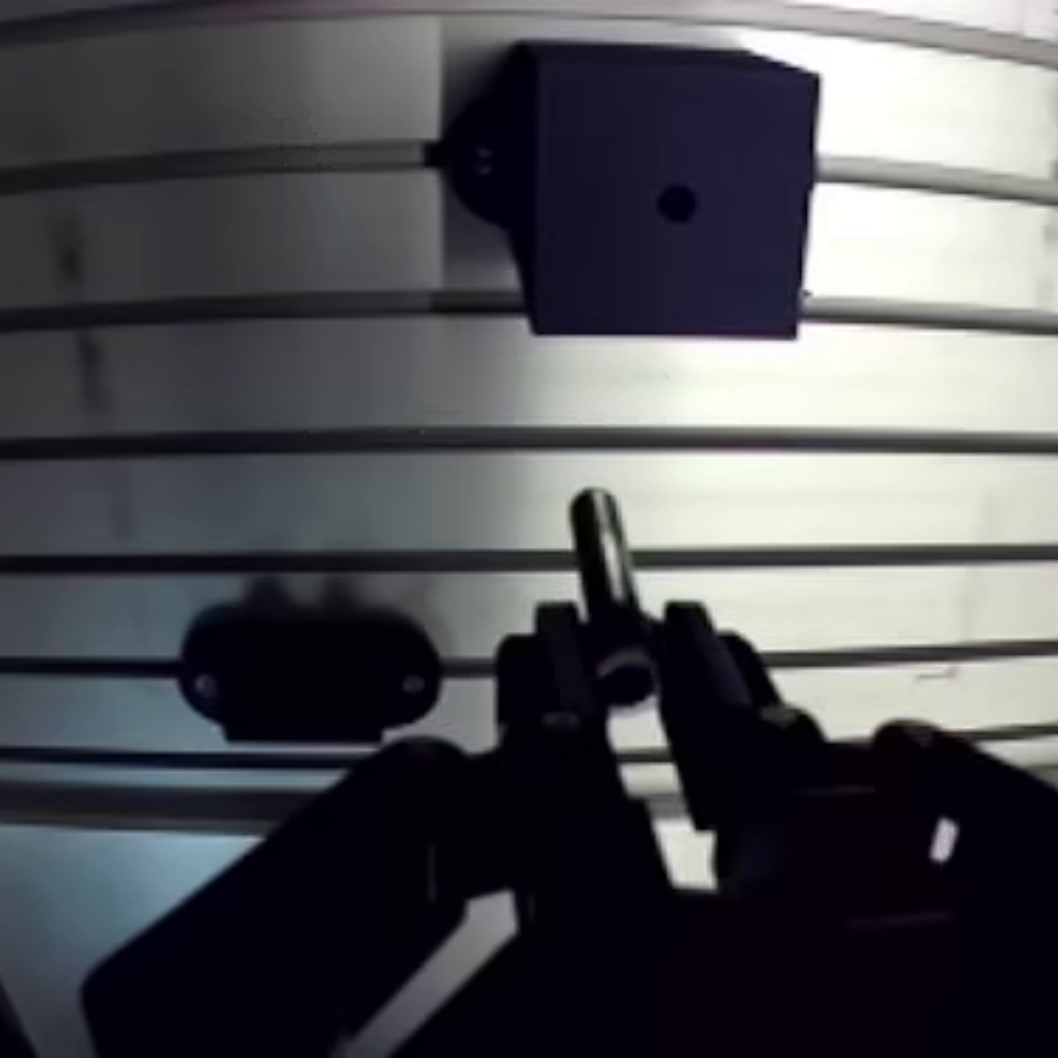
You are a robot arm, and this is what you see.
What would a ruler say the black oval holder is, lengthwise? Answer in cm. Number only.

10.4

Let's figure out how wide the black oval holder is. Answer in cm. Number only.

5.9

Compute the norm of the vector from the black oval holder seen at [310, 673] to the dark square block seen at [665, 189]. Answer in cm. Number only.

23.1

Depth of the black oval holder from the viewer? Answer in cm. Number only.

41.5

